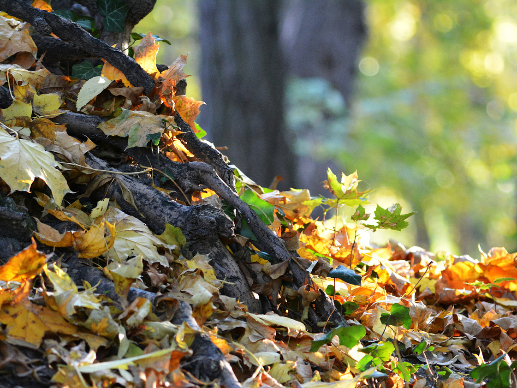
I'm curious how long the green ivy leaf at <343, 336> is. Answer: close to 6.4 cm
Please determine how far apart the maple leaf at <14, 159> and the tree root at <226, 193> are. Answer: About 27.9 cm apart.
